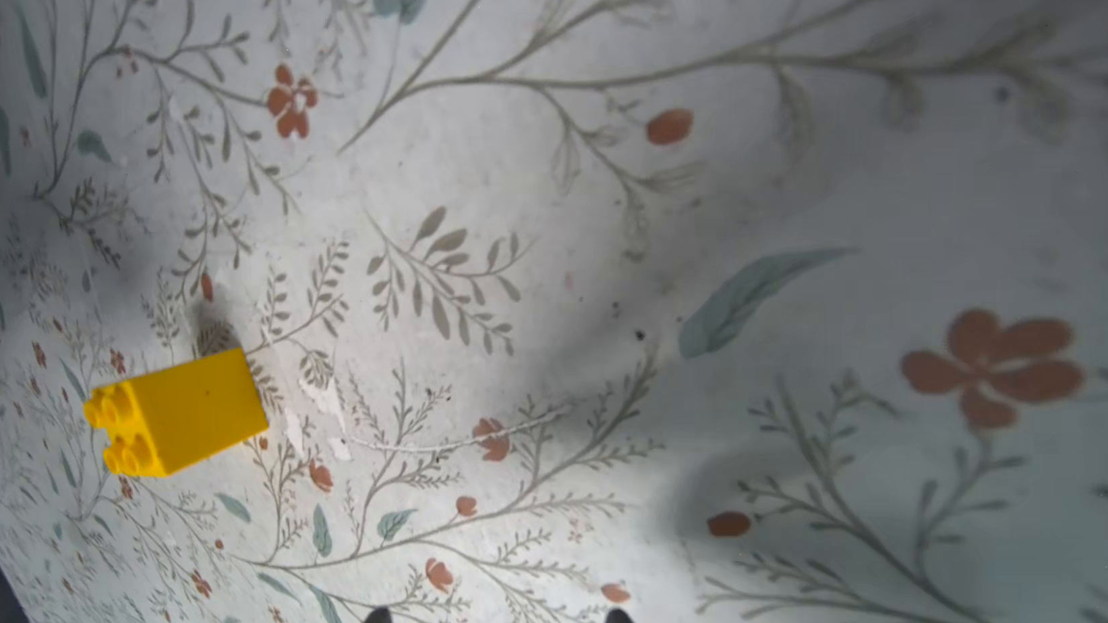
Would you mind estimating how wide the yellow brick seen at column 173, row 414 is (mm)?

31mm

